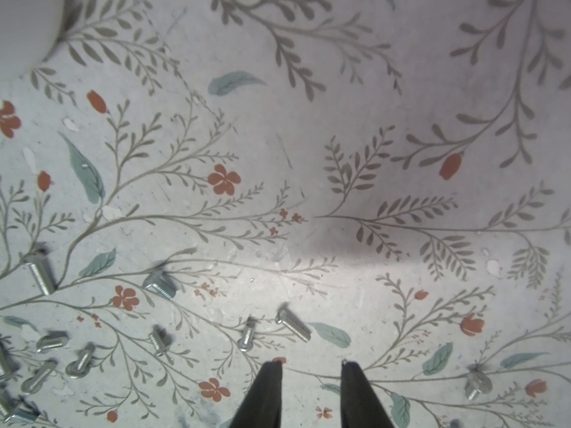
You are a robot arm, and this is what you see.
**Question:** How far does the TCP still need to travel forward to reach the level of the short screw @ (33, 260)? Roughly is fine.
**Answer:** 5 cm

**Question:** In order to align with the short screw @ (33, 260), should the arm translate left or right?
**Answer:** Left

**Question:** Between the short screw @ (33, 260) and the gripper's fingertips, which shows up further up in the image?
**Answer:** The short screw @ (33, 260)

